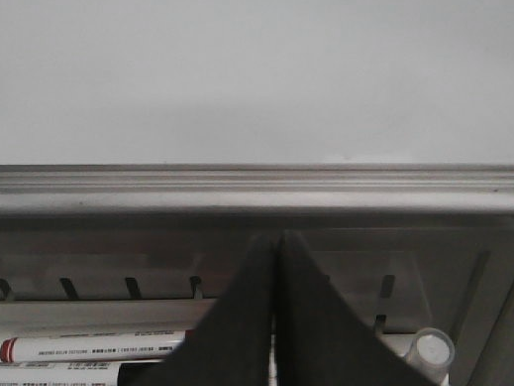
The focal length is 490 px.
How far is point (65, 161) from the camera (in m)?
0.201
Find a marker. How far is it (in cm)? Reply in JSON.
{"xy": [146, 343], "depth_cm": 30.9}
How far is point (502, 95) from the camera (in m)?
0.204
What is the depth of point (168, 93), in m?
0.203
